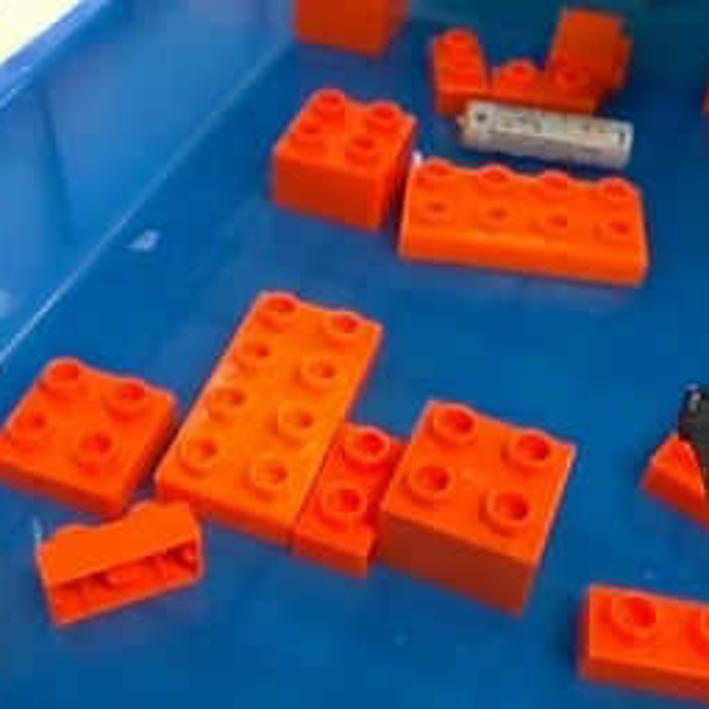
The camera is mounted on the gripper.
For the slowest grab of the silver battery seen at x=493, y=126, should the gripper parked at the left or right edge of the picture be used?
A: right B: left
B
In OpenGL-style texture coordinates with v = 0 at the bottom of the image, which has the smaller v, the silver battery seen at x=493, y=126 or the orange brick seen at x=474, y=499?
A: the orange brick B: the silver battery
A
